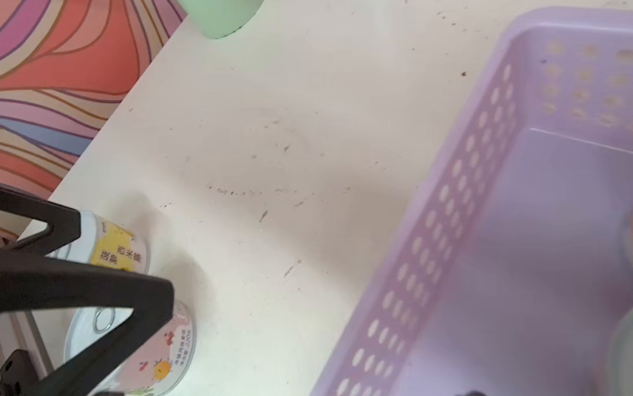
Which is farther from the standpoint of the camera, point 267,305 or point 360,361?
point 267,305

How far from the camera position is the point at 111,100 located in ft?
1.854

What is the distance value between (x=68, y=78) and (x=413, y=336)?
542 millimetres

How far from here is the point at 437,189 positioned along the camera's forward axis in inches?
7.78

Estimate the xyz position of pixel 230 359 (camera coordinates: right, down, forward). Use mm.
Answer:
(-67, 115, 294)

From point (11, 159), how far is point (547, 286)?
24.27 inches

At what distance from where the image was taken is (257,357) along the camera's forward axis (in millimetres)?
286

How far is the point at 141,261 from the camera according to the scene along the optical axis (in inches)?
14.45

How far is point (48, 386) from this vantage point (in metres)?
0.114

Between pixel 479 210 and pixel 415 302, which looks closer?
pixel 415 302

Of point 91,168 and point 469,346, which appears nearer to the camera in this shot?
point 469,346

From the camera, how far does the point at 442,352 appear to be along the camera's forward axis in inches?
9.38

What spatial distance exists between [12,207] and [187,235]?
0.193 meters

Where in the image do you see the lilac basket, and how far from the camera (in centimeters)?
(420,269), 21.2 centimeters

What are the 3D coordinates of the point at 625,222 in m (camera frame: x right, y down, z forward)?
(0.173, 0.013, 0.229)

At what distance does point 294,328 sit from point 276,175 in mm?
131

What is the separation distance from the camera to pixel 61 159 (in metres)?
0.545

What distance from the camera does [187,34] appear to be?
1.728 ft
